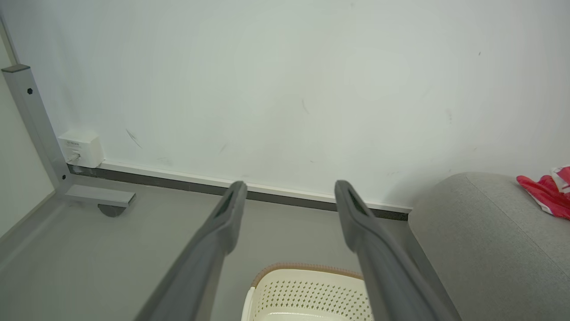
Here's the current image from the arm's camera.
How far off is the surface at <452, 63> from whoever took this picture? (Unit: mm)
Answer: 545 millimeters
How far off is the surface at <155, 15> from whoever took this picture? (Unit: mm)
Answer: 475 millimeters
How far off is the surface at <116, 188> from whoever took this picture? (Unit: mm)
Answer: 689 millimeters
How far off is the surface at <155, 79> from whoever took this picture? (Unit: mm)
Answer: 552 millimeters
How far off is the surface at <338, 69> from whoever took this picture? (Unit: mm)
Answer: 550 millimeters
